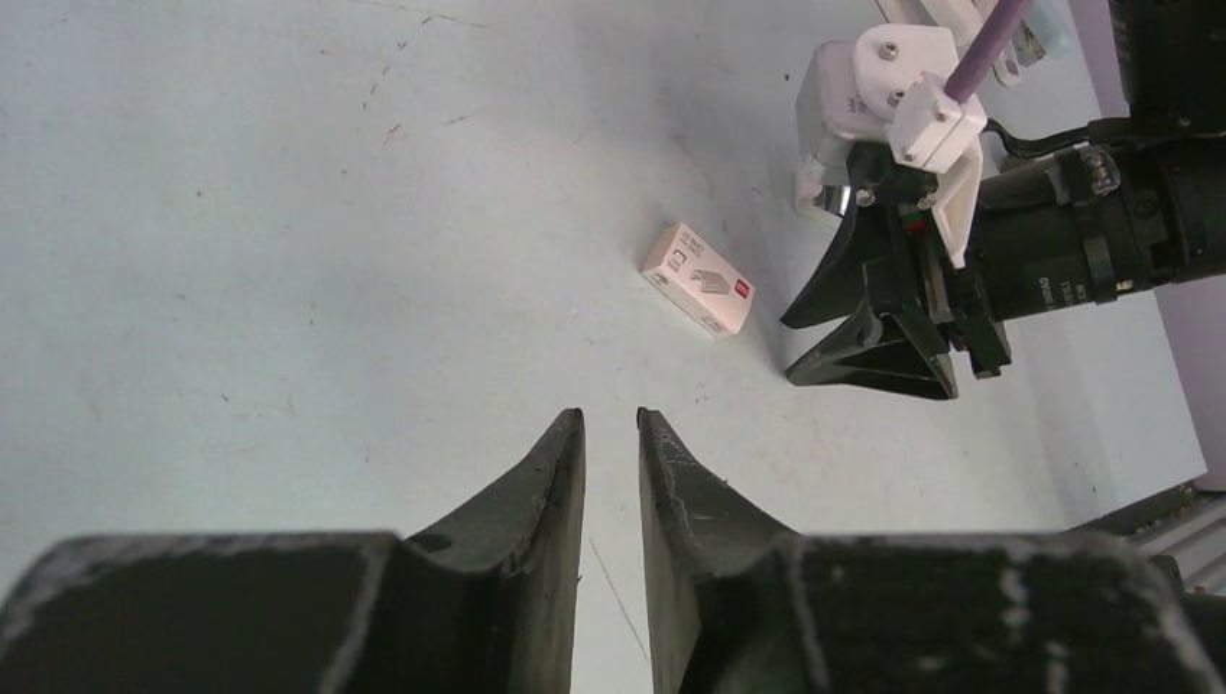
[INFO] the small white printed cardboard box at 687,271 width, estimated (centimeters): 3
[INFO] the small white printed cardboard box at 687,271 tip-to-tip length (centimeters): 6
